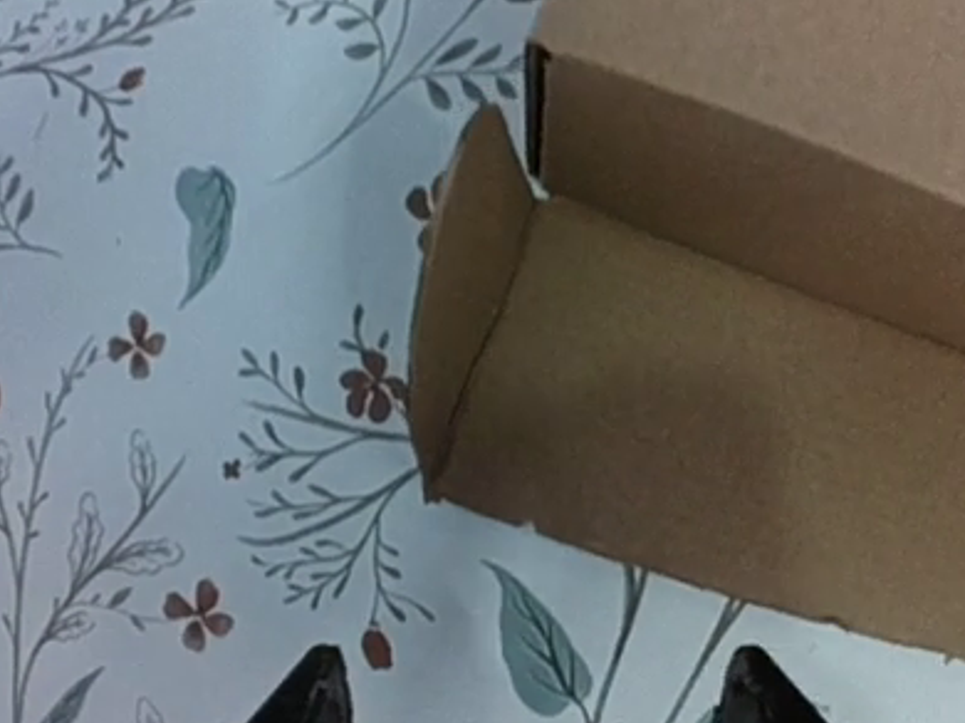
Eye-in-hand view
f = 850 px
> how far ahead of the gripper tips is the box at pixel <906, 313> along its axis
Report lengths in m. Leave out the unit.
0.064
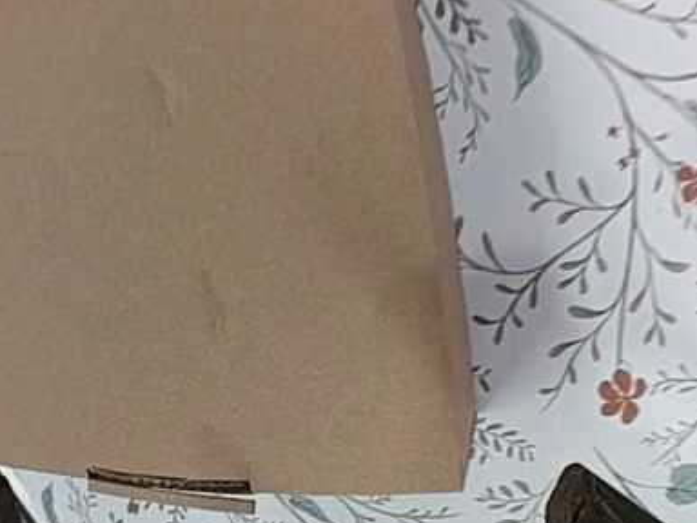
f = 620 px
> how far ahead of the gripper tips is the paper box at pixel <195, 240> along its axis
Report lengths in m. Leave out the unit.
0.085
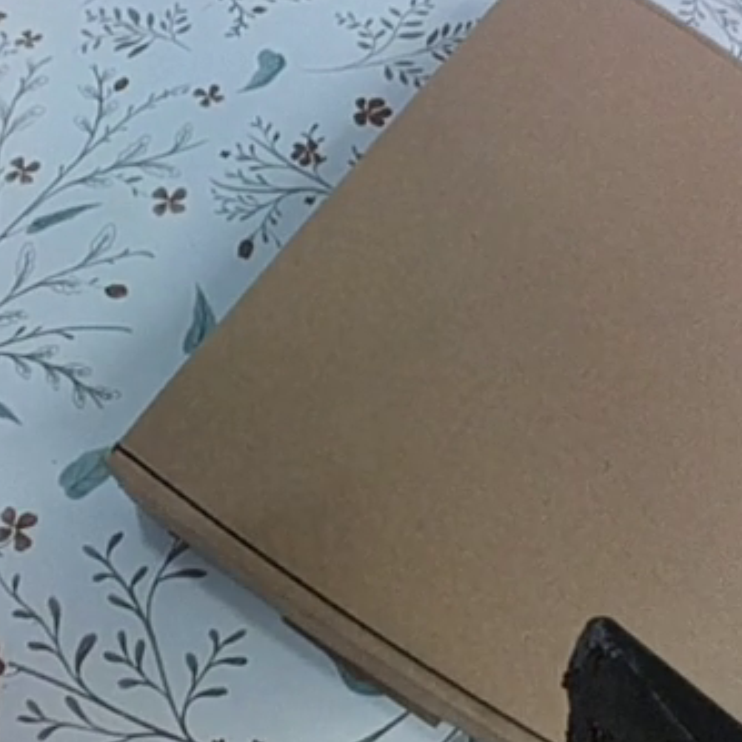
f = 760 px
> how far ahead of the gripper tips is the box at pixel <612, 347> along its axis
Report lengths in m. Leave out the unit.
0.108
